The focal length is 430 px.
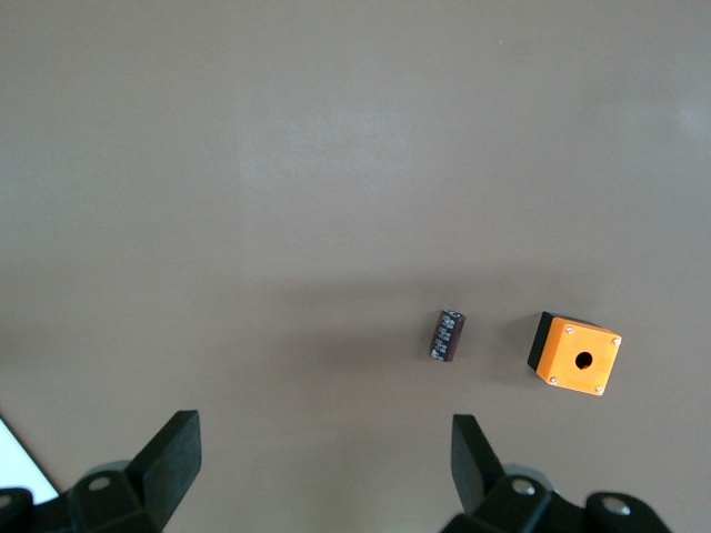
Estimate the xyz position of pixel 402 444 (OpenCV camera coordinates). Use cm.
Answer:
(6.1, 24.3, 59.0)

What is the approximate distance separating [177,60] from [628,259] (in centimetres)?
61.5

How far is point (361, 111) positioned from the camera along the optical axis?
52.3cm

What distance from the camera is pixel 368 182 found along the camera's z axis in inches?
21.10

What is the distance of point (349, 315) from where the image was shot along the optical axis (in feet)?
1.845

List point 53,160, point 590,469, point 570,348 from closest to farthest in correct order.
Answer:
point 570,348
point 53,160
point 590,469

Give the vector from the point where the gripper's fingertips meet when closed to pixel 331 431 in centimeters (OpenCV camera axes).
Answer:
(-2.6, 16.4, 42.4)

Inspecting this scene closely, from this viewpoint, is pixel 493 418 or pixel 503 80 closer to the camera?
pixel 503 80

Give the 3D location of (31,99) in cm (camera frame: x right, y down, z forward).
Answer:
(-40.1, -20.8, 52.4)

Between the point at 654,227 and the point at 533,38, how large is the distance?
11.03 inches

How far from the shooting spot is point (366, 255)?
0.550m

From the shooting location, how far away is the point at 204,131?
20.79 inches

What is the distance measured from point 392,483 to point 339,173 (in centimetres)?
43.0

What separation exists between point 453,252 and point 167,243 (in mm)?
367

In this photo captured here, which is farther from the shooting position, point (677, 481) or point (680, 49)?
point (677, 481)

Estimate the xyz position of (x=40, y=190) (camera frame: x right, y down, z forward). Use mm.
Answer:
(-404, -99, 541)

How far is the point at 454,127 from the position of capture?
0.525 meters

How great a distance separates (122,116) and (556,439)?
70.7 cm

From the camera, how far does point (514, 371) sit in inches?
22.54

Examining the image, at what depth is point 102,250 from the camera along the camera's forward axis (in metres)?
0.552

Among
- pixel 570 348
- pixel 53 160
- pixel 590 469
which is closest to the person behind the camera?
pixel 570 348

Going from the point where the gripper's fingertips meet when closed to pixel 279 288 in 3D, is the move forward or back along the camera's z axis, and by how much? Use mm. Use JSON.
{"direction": "forward", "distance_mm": 394}

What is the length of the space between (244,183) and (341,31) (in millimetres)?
216

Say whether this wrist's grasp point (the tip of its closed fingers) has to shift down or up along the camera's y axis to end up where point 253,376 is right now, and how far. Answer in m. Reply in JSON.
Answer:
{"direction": "down", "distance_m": 0.086}

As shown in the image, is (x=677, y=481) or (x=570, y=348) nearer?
(x=570, y=348)

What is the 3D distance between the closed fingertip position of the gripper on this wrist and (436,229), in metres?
0.410

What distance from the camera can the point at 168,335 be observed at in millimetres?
569
